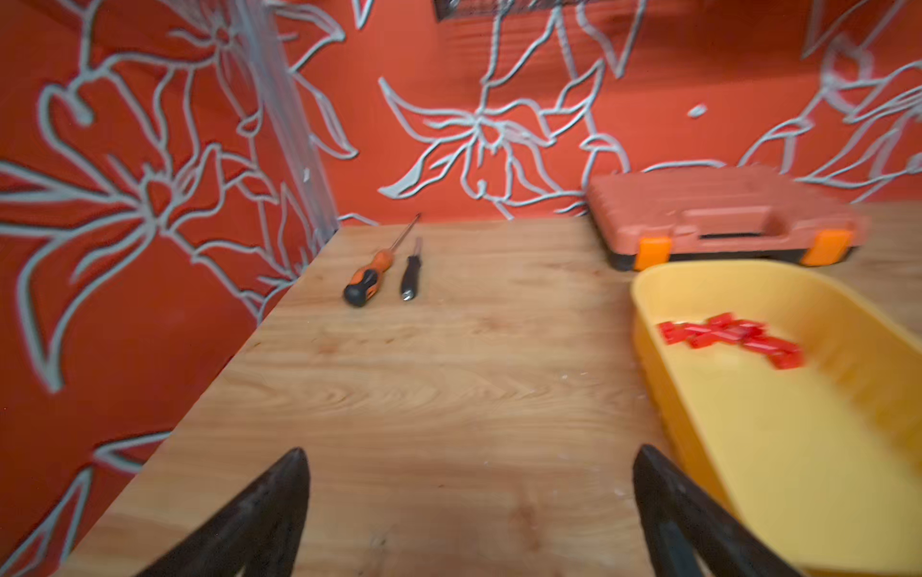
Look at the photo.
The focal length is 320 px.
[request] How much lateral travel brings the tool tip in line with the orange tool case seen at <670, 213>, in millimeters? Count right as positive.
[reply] 252
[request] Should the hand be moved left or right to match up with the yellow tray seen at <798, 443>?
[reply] right
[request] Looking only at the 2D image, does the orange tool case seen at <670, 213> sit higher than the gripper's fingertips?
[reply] yep
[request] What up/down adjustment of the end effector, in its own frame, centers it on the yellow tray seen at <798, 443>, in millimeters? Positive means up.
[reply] -117
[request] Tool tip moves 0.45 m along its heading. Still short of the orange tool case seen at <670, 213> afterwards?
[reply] nope
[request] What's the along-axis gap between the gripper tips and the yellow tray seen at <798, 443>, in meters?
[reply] 0.095
